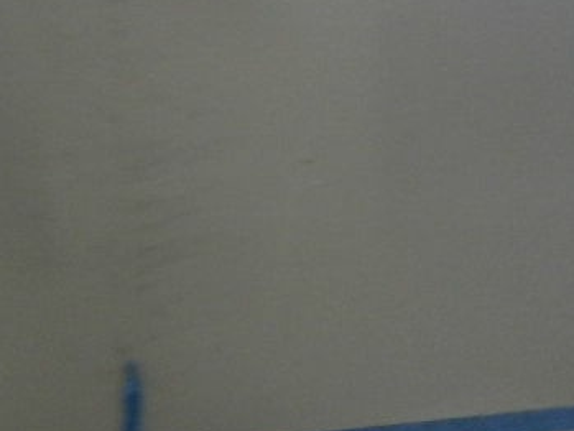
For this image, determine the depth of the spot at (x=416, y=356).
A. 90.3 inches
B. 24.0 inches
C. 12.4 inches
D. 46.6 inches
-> C
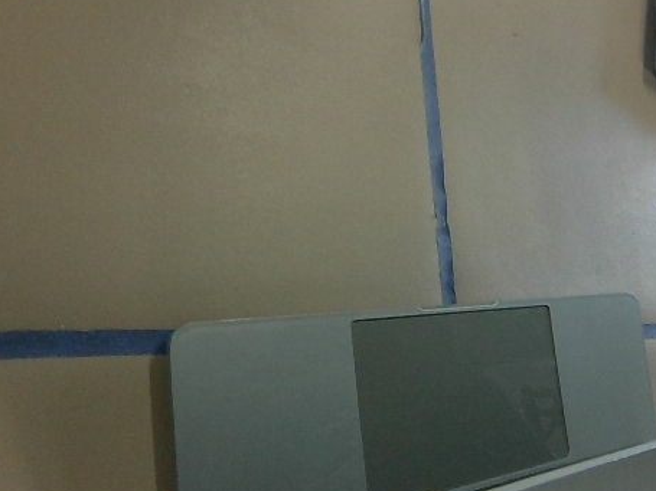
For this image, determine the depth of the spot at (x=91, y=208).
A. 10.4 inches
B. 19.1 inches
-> A
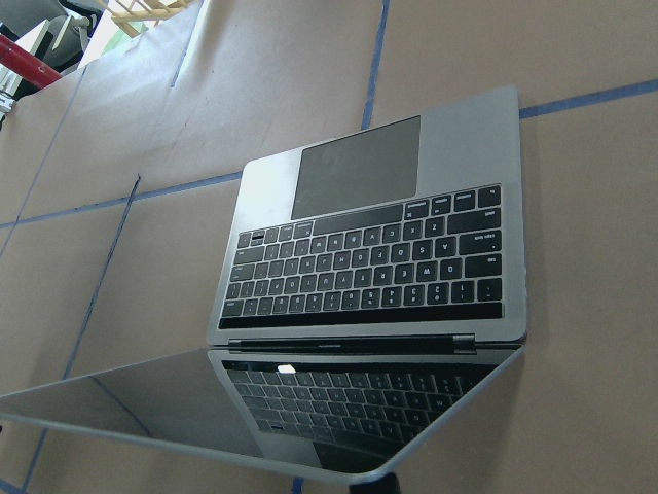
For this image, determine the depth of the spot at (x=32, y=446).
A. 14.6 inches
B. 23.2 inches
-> B
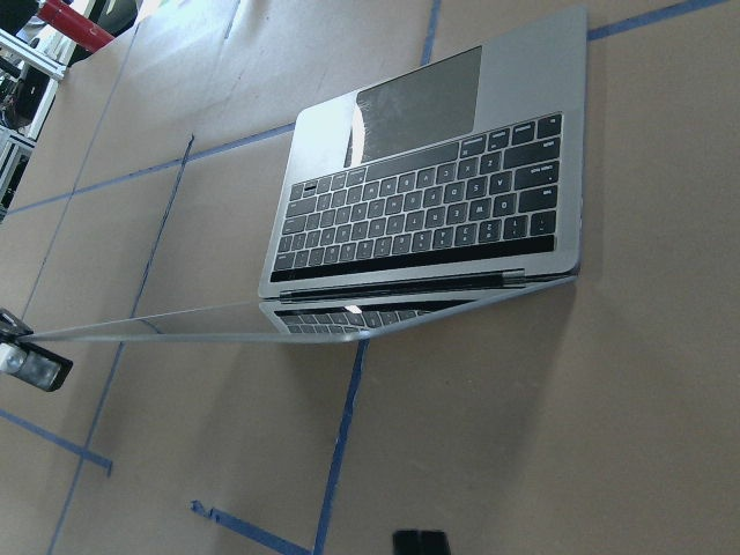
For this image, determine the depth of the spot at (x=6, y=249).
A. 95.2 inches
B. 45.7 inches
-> B
